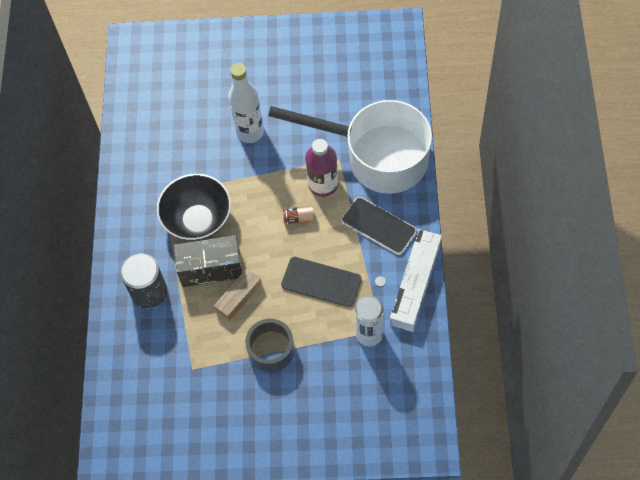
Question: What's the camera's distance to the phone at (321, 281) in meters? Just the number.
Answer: 2.2

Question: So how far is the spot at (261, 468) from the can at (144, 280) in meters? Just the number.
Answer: 0.4

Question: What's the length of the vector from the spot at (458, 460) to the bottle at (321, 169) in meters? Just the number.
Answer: 0.6

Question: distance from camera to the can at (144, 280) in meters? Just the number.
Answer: 2.1

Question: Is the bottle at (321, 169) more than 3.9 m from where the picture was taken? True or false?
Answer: False

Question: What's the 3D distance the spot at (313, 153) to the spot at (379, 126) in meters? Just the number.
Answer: 0.2

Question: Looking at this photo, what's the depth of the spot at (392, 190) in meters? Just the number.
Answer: 2.3

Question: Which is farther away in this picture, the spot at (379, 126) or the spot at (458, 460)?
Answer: spot at (379, 126)

